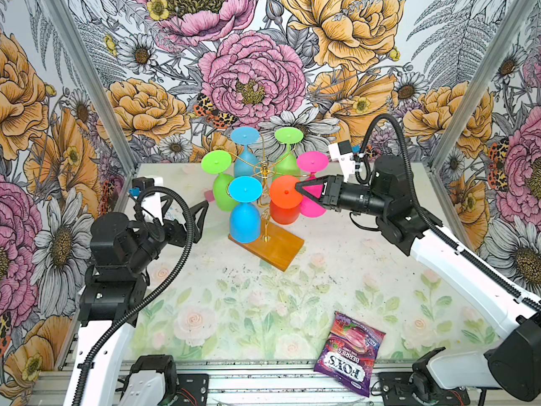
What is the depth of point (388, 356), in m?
0.81
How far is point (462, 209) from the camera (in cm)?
112.9
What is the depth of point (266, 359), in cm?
81.3
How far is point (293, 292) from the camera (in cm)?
91.7
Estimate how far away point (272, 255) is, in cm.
97.0
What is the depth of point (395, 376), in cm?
77.0
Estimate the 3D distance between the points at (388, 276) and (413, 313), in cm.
11.8
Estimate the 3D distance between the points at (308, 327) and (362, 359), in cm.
15.3
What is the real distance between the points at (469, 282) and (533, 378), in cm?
13.2
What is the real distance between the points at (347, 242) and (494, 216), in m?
0.45
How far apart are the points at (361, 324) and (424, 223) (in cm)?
42.0
